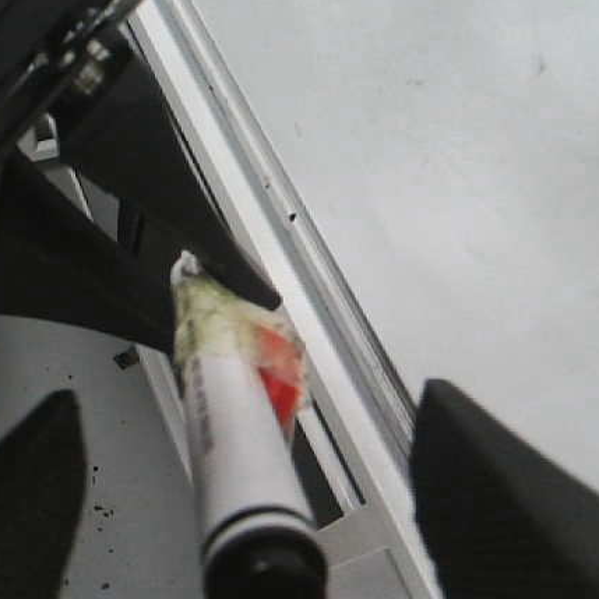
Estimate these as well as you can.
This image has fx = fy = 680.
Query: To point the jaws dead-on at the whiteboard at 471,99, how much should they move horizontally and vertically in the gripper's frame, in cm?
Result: right: 6.0, up: 4.3
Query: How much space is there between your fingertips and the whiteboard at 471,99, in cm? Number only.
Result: 11.7
